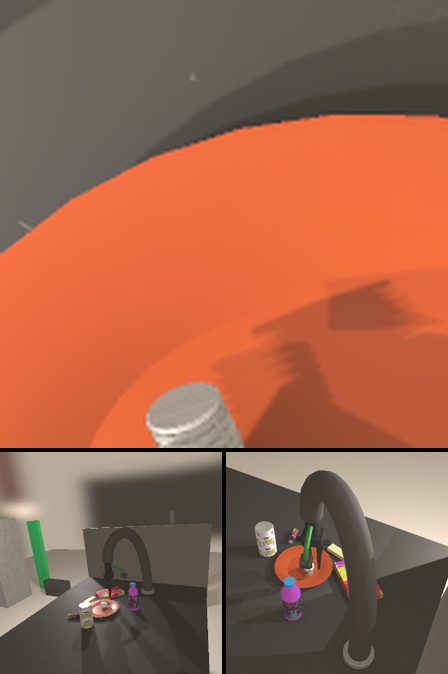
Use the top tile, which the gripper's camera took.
<question>What's the camera's distance to the plate located at <443, 418>?</question>
<answer>about 0.214 meters</answer>
<question>Straight-line distance, the plate located at <443, 418> to pixel <27, 259>?</question>
<answer>about 0.102 meters</answer>
<question>If you stretched a string from pixel <167, 196> straight to pixel <308, 190>, how long would it be?</question>
<answer>about 0.028 meters</answer>
